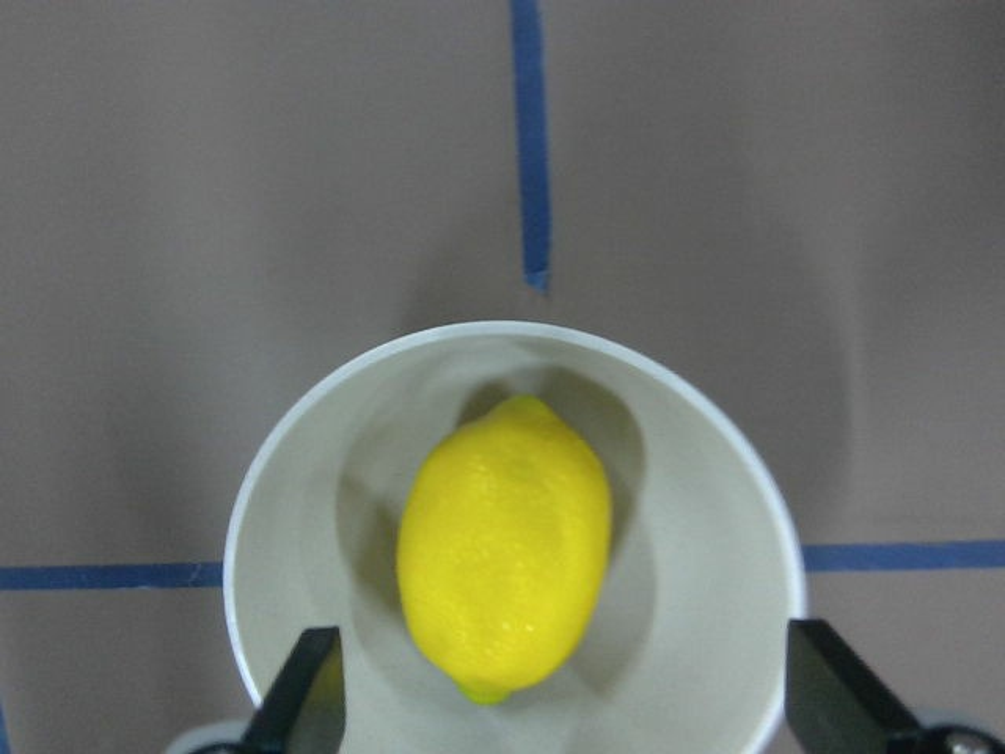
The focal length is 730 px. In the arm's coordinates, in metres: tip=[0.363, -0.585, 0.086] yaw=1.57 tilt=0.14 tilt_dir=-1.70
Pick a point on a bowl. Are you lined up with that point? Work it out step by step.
Bowl: pixel (676, 668)
Going straight down, the gripper lands at: (569, 576)
Offset right in the image ≈ 0.030 m
Offset up in the image ≈ -0.039 m
Image right, in the arm's axes = (cos(yaw), sin(yaw)) = (cos(1.57), sin(1.57)) = (0.001, 1.000)
Image up, in the arm's axes = (-sin(yaw), cos(yaw)) = (-1.000, 0.001)
Move = offset right × image right + offset up × image up = 0.030 × (0.001, 1.000) + (-0.039) × (-1.000, 0.001) = (0.039, 0.030) m
Target = tip + move = (0.363, -0.585) + (0.039, 0.030) = (0.402, -0.555) m
Length of the move = √(0.039² + 0.030²) = 0.049 m
Lined up (within 0.02 m)? 0.049 ≥ 0.02, so no
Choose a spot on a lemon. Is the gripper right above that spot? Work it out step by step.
Lemon: pixel (504, 538)
Going straight down, the gripper lands at: (569, 576)
Offset right in the image ≈ -0.017 m
Offset up in the image ≈ 0.011 m
Image right, in the arm's axes = (cos(yaw), sin(yaw)) = (cos(1.57), sin(1.57)) = (0.001, 1.000)
Image up, in the arm's axes = (-sin(yaw), cos(yaw)) = (-1.000, 0.001)
Move = offset right × image right + offset up × image up = -0.017 × (0.001, 1.000) + 0.011 × (-1.000, 0.001) = (-0.011, -0.017) m
Target = tip + move = (0.363, -0.585) + (-0.011, -0.017) = (0.352, -0.602) m
Length of the move = √((-0.011)² + (-0.017)²) = 0.02025 m
Lined up (within 0.02 m)? 0.02025 ≥ 0.02, so no
